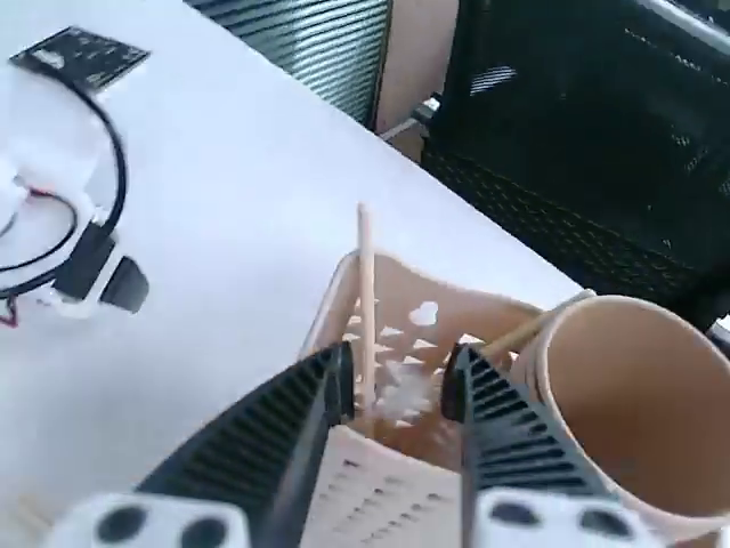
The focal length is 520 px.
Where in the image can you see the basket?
(400,307)

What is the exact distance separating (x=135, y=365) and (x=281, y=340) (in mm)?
88

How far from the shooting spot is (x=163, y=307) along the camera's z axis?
33.1 centimetres

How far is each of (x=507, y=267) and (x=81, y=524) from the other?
1.315 ft

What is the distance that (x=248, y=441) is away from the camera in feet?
0.304

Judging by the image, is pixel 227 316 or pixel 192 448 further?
pixel 227 316

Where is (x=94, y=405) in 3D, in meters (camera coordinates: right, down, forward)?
(-0.145, 0.076, 0.285)

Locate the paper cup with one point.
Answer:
[621,384]

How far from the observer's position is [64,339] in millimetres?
302

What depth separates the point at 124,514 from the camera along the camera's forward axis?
0.239 ft

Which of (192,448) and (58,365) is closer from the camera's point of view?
(192,448)

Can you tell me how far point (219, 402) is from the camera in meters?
0.306

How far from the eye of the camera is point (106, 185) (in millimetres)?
377

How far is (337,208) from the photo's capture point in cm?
42.4

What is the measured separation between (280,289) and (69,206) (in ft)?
0.507

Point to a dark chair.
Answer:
(594, 126)

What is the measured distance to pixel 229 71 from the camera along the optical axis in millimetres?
489

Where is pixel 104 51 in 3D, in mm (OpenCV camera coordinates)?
(-224, -189, 459)

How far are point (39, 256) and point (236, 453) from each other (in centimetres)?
30.6

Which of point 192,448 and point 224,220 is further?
point 224,220
